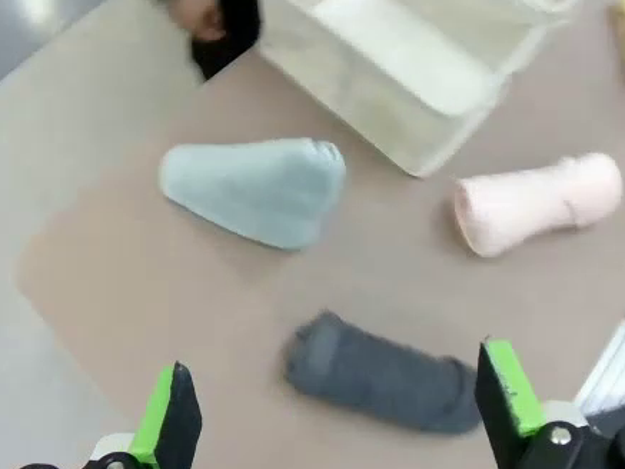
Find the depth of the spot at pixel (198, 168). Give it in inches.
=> ~20.4 in
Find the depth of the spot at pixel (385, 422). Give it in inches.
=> ~21.0 in
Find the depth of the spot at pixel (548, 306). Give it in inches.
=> ~23.0 in
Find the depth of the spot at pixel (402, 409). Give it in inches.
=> ~18.6 in
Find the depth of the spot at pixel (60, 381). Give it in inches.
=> ~52.0 in
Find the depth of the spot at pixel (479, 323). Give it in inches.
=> ~22.5 in
